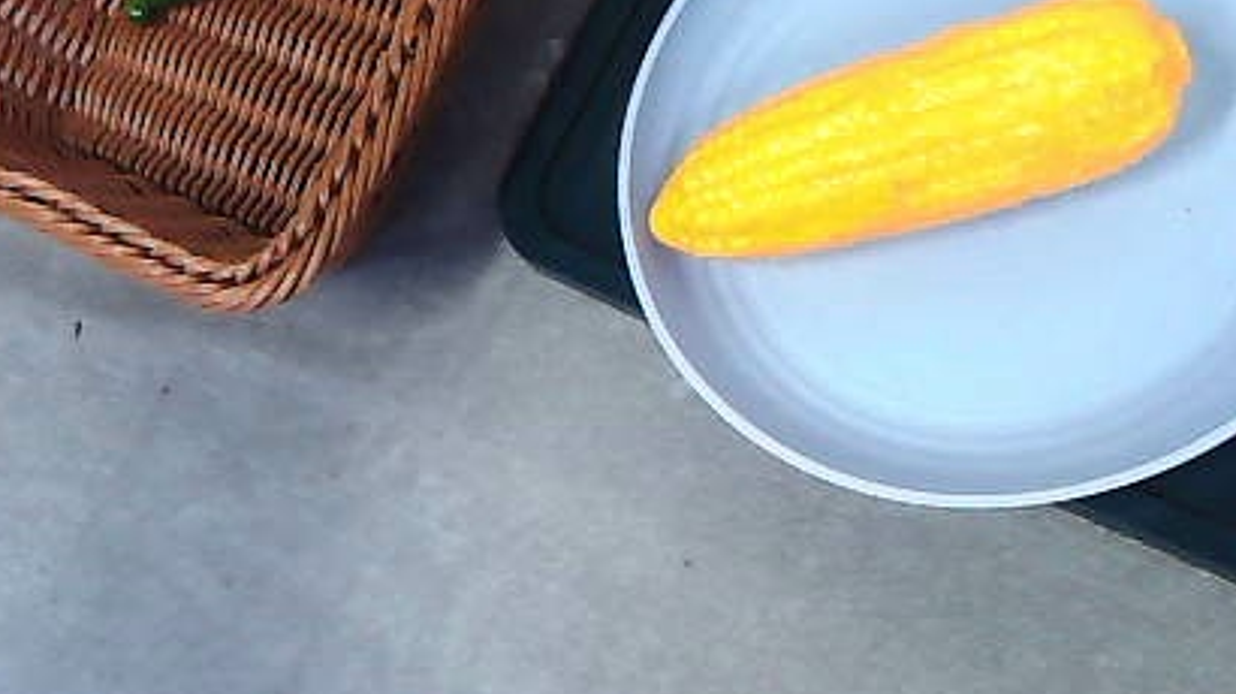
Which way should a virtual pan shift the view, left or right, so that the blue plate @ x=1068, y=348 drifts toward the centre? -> right
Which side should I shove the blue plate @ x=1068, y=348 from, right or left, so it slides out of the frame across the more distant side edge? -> right
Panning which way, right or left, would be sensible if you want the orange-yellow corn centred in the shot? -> right
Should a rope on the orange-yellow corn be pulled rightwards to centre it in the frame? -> no
